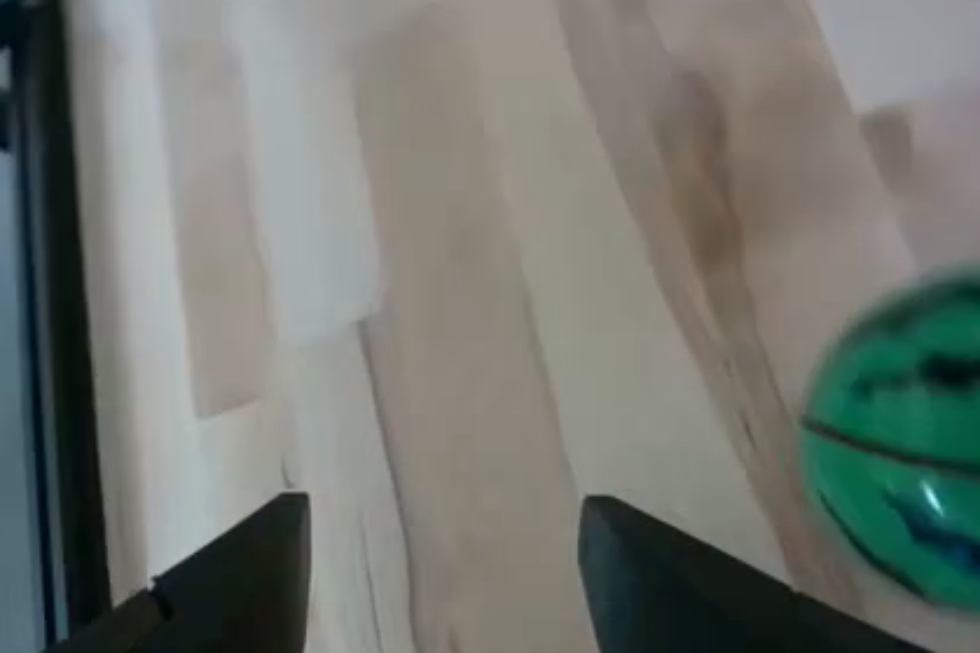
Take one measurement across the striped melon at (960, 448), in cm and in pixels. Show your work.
Physical size ≈ 5.9 cm
Edges: (960, 275), (960, 607)
Apparent size = 607 - 275 = 332 px
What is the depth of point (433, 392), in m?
0.23
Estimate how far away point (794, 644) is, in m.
0.06
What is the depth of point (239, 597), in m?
0.07
